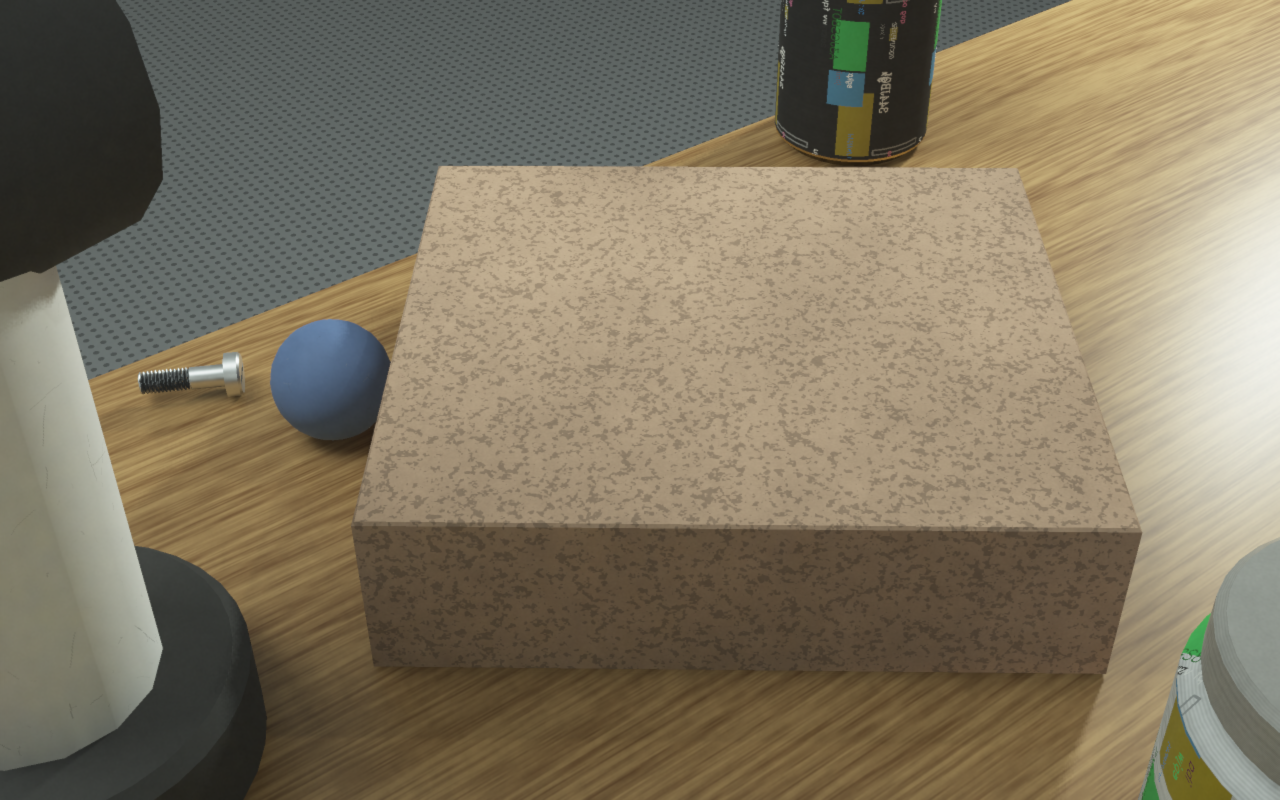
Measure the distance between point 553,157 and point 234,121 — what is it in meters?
0.520

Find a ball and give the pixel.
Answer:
(330, 379)

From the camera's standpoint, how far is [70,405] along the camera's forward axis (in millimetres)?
337

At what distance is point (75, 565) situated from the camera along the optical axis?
35.1 cm

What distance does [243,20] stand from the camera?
9.055 ft

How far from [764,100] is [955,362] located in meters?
2.100

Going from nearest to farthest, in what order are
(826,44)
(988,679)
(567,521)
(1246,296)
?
(567,521) < (988,679) < (1246,296) < (826,44)

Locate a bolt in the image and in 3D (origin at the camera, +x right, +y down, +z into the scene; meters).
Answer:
(198, 377), at (-0.150, -0.008, 0.535)

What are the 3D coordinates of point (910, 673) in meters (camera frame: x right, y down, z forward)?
(0.076, 0.077, 0.440)

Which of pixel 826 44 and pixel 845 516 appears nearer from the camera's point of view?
pixel 845 516

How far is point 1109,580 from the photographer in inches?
16.38

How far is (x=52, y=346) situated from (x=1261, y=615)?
24.6cm

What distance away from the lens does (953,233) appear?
0.519 meters

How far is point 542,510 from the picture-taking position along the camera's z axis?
0.412m

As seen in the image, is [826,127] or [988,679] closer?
[988,679]

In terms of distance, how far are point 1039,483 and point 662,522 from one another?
0.102m

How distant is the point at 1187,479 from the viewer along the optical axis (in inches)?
19.87

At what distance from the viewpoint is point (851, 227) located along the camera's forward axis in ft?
1.715

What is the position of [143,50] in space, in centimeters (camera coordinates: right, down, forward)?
(-84.4, -59.4, 266.7)
